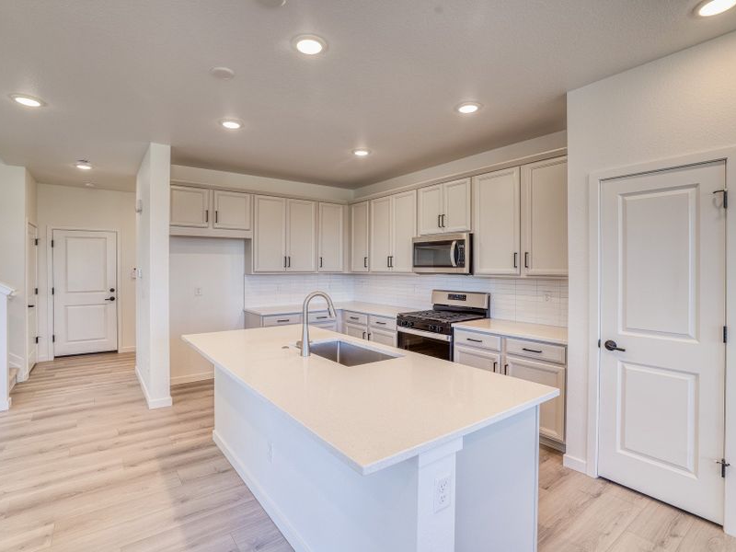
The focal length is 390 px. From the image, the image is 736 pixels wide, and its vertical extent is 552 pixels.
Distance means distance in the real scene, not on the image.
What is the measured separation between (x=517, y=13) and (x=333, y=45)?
0.90 metres

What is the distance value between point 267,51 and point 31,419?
12.6 feet

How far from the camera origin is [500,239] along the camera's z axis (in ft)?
11.6

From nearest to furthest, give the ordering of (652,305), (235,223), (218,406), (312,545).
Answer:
(312,545) → (652,305) → (218,406) → (235,223)

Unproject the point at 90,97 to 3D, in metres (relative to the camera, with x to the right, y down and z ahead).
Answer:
(-1.91, -1.23, 2.65)

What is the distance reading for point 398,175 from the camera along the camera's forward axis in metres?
5.09

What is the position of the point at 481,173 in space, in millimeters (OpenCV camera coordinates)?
(1066, -966, 3674)

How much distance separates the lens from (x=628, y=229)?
7.82 ft

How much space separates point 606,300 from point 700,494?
1135 millimetres

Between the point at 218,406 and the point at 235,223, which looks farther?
the point at 235,223

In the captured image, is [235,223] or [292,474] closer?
[292,474]

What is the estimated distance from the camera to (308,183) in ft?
18.1

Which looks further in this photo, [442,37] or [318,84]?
[318,84]

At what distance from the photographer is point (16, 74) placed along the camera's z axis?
7.62ft

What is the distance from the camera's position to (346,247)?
547cm

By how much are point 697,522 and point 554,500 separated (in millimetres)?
707

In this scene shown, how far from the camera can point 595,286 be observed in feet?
8.28

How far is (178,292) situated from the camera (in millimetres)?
4621

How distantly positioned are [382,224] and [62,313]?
5.01 metres

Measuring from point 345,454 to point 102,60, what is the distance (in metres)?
2.48

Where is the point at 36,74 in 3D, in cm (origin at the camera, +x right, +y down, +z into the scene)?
(-201, -122, 232)

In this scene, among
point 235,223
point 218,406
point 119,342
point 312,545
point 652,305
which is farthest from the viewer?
point 119,342

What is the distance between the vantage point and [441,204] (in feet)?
13.5
